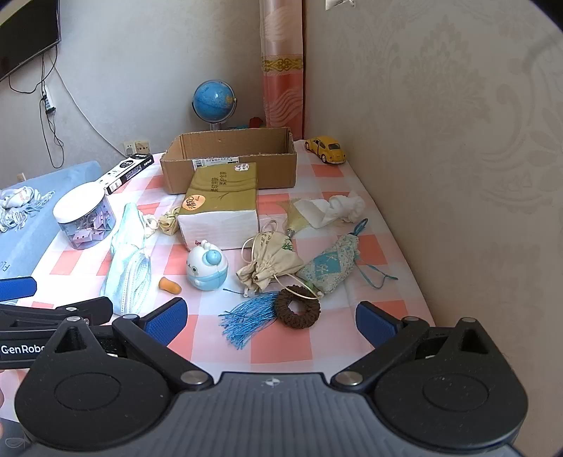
What's the distance from my viewpoint to the spot at pixel (384, 33) in centimetres?
27.1 cm
The spot at pixel (484, 256) closer than 30 cm to the lens? Write 1 for yes and 0 for no.
1
Tell me the distance from the viewpoint to the spot at pixel (135, 145). Report lengths in centimetres.
132.8 cm
What distance is the spot at pixel (227, 244) from the camera at in centimetres?
32.6 cm
depth of the spot at pixel (367, 326)
Report lengths in centimetres.
11.5 cm
What's the camera depth reading for the spot at pixel (111, 61) in centimetres?
97.0 cm
Taking 45 cm as the threshold, is the spot at pixel (227, 331) beyond it from the camera? Write 1 for yes and 0 for no.
0
